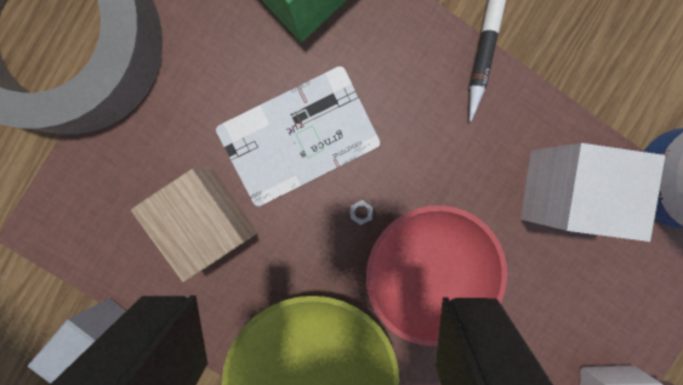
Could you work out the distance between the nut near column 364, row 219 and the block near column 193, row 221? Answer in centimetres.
Around 9.4 cm, point to point.
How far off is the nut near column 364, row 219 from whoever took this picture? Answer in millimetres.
Roughly 196 mm from the viewpoint.
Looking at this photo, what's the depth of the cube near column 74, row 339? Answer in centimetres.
The camera is 17.6 cm from the cube near column 74, row 339.
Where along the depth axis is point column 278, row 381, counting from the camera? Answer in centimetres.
That's 20.4 cm.
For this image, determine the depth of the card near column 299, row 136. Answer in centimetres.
It's about 20.0 cm away.
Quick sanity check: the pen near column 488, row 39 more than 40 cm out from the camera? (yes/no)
No
